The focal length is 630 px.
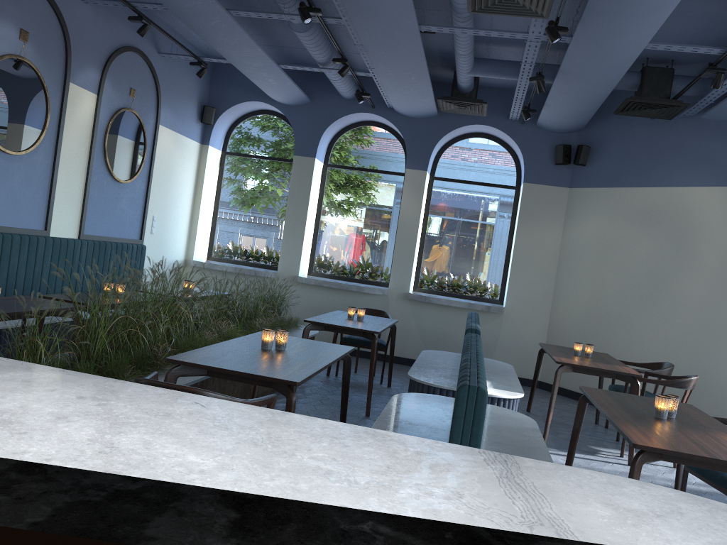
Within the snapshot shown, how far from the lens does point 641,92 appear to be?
6.60 metres

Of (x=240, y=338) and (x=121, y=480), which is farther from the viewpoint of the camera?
(x=240, y=338)

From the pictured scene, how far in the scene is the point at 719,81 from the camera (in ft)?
17.7

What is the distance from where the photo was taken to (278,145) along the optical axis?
9.50 m

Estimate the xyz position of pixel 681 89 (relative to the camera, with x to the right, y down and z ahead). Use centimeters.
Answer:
(334, -192, 660)

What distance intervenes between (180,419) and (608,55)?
17.6ft

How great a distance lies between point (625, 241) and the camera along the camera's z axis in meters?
7.56

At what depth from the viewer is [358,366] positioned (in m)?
8.04

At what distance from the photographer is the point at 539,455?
3474 mm

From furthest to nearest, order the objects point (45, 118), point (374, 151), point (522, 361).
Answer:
point (374, 151)
point (522, 361)
point (45, 118)

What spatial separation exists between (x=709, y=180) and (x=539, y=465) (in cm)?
687

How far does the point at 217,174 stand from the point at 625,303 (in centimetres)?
605

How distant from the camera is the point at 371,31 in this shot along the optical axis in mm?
5599

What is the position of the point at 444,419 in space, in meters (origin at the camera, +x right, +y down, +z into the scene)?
(0.51, 0.93, 3.99)

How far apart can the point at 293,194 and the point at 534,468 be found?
8.17m

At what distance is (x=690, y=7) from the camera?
17.6ft

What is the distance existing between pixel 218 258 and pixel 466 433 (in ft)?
25.1

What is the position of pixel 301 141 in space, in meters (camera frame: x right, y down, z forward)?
(-0.88, -1.86, 8.92)

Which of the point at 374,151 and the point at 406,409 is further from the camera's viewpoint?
the point at 374,151

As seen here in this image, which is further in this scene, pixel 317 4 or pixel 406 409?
pixel 317 4

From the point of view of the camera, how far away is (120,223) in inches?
291

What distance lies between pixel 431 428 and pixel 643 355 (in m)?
4.51

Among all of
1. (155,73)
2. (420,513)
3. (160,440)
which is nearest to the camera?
(420,513)
